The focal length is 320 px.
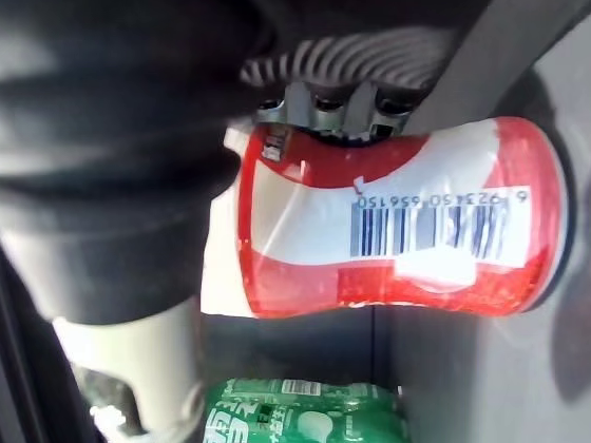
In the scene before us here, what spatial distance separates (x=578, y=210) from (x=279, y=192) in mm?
73

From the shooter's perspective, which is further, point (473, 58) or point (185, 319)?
point (473, 58)

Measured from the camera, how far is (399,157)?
9.0cm

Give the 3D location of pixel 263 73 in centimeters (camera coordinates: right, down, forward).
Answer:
(-0.7, -3.0, 6.7)

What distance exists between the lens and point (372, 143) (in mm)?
94

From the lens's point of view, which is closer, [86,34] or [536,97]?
[86,34]

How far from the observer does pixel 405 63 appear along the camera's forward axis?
0.076 m

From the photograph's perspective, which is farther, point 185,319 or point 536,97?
point 536,97

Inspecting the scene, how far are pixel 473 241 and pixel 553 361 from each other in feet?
0.132

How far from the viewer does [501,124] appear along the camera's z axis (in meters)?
0.092

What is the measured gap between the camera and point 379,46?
0.070 m

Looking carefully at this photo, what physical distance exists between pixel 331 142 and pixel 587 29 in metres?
0.067

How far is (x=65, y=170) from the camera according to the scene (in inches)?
1.75

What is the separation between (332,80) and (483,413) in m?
0.131

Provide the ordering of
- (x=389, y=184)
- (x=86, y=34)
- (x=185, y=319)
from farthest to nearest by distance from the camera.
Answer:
(x=389, y=184) → (x=185, y=319) → (x=86, y=34)

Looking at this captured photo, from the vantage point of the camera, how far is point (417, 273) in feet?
0.289

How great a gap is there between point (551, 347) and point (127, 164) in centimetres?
11.2

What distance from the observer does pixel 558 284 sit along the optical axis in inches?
3.43

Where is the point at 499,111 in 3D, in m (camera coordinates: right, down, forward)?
(0.075, -0.041, 0.126)

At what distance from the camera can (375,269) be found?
0.291 ft

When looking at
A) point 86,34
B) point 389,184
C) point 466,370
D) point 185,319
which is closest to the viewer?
point 86,34

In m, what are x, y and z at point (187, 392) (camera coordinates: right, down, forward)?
(-0.025, 0.040, 0.072)

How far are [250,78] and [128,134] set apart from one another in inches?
1.06
